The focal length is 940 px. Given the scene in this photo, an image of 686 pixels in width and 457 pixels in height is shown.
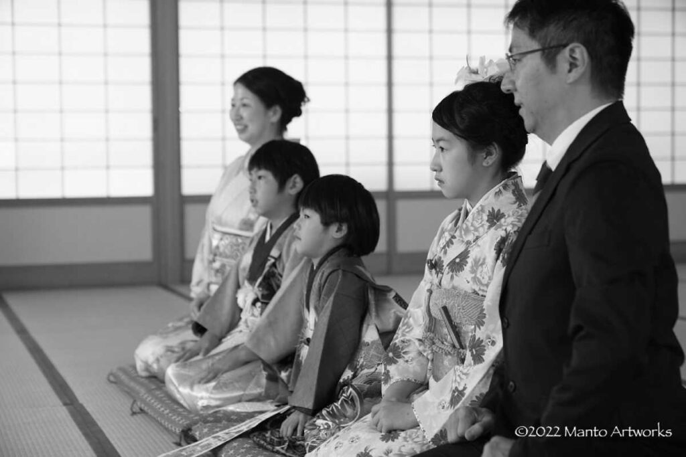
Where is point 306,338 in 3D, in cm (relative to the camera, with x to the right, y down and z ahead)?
(-11, 34, 288)

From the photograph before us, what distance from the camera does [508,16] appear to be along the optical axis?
1.70 meters

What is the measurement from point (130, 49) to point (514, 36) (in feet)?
19.0

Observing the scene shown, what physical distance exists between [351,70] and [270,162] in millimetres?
4393

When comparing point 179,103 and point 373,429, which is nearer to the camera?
point 373,429

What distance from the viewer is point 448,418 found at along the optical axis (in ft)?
6.09

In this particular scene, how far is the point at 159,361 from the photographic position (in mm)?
3750

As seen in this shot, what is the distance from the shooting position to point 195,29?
713 centimetres

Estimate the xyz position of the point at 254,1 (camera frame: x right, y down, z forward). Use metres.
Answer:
(-0.69, -1.76, 7.28)

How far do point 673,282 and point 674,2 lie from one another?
24.1ft

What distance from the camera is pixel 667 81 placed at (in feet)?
27.0

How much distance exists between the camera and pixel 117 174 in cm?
707

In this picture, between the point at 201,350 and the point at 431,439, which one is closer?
the point at 431,439

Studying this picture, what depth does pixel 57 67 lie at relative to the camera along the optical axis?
6910mm

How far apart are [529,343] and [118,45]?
19.6ft

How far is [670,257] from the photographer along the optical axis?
1516 mm

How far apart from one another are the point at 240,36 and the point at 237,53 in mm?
131

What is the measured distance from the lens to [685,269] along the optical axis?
7562 mm

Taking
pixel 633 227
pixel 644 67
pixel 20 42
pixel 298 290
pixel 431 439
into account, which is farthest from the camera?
pixel 644 67

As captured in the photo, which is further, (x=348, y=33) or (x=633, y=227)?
(x=348, y=33)

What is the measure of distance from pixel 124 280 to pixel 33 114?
1.39m

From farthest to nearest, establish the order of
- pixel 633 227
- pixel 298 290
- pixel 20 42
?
pixel 20 42 → pixel 298 290 → pixel 633 227

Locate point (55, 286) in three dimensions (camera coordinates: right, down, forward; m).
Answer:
(-2.12, 0.42, 6.94)
